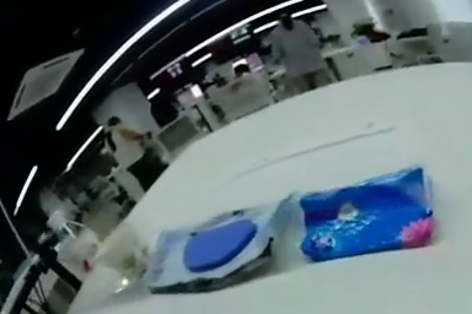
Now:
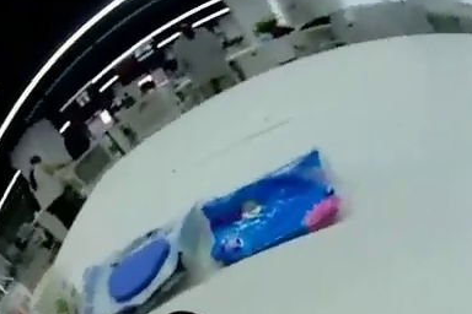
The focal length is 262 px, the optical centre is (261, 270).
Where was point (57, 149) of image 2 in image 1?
[142, 113]
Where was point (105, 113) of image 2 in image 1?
[196, 87]
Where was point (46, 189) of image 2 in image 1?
[122, 150]
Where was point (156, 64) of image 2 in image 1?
[251, 49]
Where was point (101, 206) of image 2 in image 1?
[183, 176]
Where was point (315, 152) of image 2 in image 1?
[419, 169]
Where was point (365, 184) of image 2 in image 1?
[461, 212]
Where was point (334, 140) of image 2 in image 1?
[435, 160]
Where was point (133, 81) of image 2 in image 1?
[227, 62]
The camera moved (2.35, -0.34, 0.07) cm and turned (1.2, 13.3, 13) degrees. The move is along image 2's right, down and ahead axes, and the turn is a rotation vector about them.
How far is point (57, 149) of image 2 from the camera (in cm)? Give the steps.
Match in image 1: (142, 113)
Lens distortion: too large to triangulate
Depth ≈ 325.9 cm
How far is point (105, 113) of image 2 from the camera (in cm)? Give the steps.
Match in image 1: (196, 87)
Lens distortion: too large to triangulate
Depth ≈ 244.2 cm
